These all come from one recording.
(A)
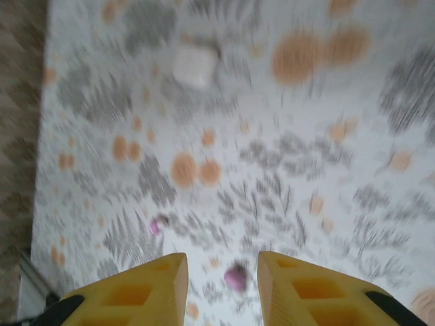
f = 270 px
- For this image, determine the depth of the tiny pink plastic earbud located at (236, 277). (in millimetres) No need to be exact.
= 264
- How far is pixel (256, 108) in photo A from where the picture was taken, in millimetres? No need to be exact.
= 258
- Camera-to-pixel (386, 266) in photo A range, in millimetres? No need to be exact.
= 188
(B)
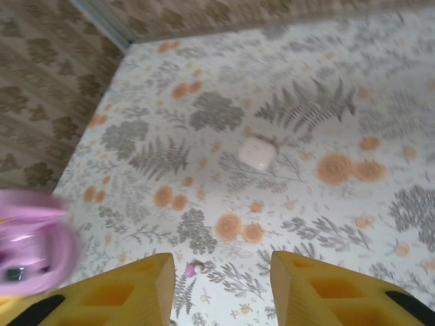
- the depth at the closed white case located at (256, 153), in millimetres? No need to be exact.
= 401
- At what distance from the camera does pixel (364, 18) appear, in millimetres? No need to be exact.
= 429
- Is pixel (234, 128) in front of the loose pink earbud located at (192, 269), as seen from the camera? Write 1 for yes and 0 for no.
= 0
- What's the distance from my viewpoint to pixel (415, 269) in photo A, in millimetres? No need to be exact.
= 178
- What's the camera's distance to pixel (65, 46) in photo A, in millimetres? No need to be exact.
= 547
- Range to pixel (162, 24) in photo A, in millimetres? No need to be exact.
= 351
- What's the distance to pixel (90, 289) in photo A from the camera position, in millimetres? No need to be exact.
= 66
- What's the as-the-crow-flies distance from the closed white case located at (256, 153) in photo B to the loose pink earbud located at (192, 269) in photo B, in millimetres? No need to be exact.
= 197
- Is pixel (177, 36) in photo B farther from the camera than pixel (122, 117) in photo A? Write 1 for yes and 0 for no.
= 1
